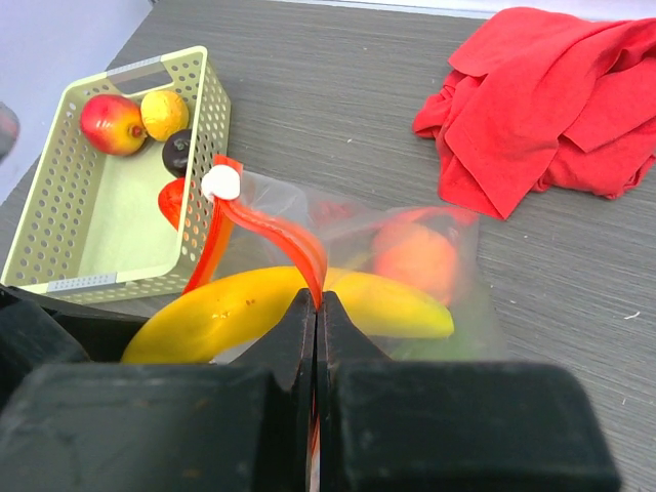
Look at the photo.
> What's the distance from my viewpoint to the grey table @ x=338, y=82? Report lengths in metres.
0.508 metres, roughly.
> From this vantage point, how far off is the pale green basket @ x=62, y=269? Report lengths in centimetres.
It's roughly 47.0 centimetres from the lens.
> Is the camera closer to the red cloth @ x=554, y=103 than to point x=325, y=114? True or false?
True
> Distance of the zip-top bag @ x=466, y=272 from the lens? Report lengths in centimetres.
Approximately 36.3 centimetres.
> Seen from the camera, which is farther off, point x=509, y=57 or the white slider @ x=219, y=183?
point x=509, y=57
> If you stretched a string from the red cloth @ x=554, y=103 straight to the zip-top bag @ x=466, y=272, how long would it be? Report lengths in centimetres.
I get 15.4 centimetres.
